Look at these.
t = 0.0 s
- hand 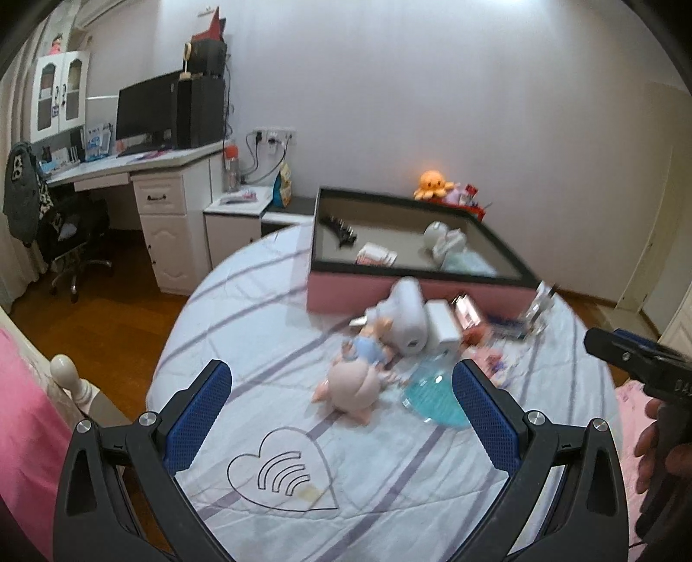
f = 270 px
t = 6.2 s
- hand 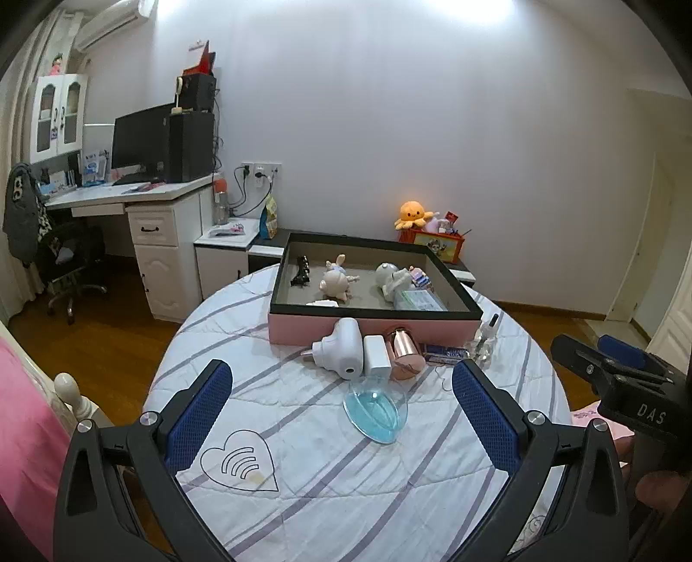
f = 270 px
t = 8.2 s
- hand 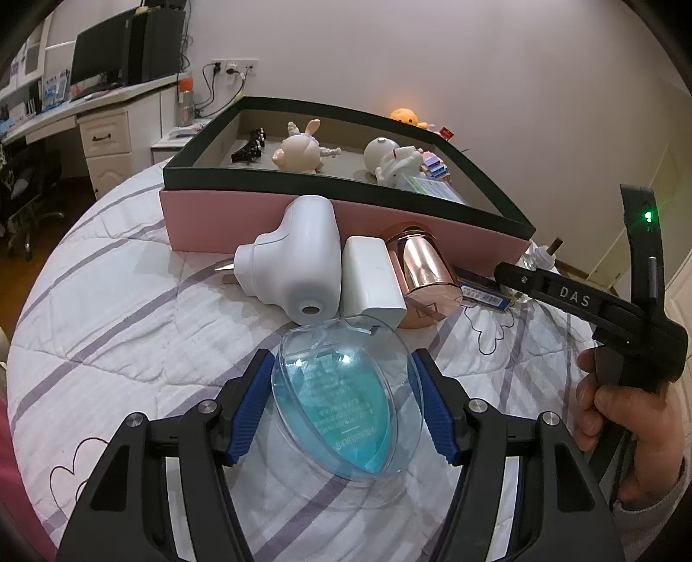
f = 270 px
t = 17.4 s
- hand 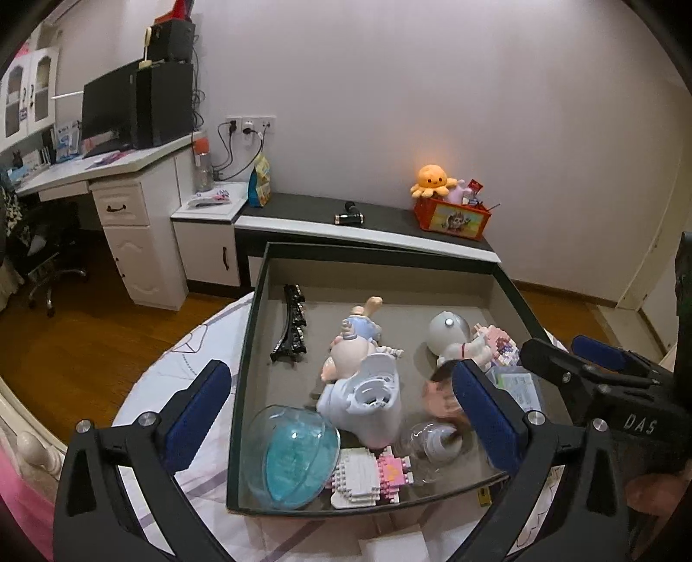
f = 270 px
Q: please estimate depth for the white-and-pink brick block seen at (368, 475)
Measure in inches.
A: Around 5.2 inches.
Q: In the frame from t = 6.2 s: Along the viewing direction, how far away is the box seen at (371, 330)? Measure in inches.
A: 12.5 inches from the camera.
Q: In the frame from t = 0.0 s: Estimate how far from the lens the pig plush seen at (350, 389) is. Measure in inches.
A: That's 6.8 inches.
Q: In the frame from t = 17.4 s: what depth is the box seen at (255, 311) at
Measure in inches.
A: 8.0 inches.
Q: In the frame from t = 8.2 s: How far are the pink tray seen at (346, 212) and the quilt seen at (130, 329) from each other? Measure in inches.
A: About 5.4 inches.
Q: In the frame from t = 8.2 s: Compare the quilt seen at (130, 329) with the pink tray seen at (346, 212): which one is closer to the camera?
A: The quilt is closer to the camera.
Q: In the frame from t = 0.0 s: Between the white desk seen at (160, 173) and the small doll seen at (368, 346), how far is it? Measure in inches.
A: Around 45.0 inches, point to point.
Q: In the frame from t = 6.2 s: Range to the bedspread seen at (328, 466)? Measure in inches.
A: Estimated at 7.5 inches.
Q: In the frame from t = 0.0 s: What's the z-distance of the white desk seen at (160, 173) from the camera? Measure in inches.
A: 34.1 inches.
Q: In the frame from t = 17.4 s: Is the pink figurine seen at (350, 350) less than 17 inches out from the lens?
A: Yes
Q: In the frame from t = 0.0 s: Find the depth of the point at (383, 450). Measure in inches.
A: Maybe 6.1 inches.
